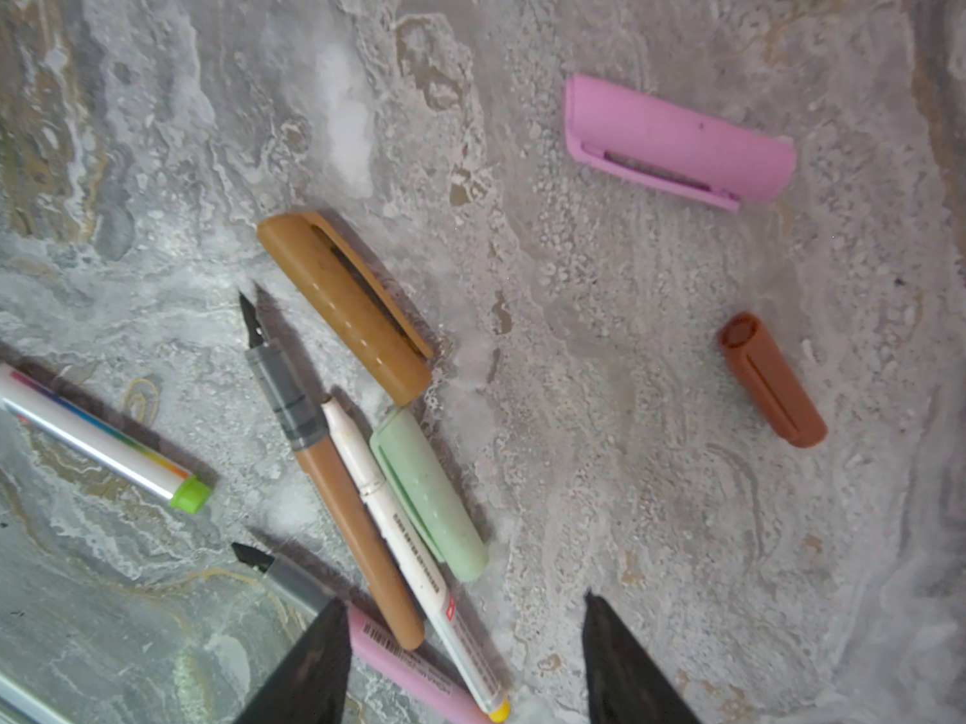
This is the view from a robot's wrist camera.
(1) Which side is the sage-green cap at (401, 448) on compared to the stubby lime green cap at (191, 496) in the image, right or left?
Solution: right
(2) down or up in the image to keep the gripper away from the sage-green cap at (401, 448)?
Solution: down
